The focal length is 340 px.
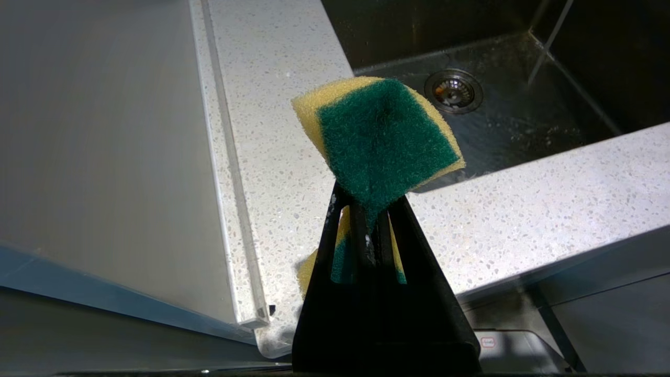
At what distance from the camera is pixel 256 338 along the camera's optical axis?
24.9cm

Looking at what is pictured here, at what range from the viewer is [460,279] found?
0.258 metres

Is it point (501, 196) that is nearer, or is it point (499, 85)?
point (501, 196)

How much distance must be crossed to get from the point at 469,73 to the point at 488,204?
525 millimetres

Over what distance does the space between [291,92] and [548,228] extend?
0.274 m

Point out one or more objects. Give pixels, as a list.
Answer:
- sponge [379,136]

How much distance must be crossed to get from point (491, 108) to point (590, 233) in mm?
464

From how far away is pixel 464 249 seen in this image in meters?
0.269

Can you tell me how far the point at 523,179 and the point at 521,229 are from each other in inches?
1.87

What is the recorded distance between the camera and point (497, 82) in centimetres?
70.2

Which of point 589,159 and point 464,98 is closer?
point 589,159

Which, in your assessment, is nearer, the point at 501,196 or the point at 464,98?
the point at 501,196

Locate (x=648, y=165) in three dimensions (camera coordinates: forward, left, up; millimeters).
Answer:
(299, -278, 25)

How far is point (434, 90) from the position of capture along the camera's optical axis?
69.4 cm

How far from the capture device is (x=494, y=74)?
712 mm

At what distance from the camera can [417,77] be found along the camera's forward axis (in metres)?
0.708

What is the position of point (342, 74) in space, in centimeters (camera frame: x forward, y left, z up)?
(37.6, -0.7, 13.2)

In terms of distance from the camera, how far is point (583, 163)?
0.301 m
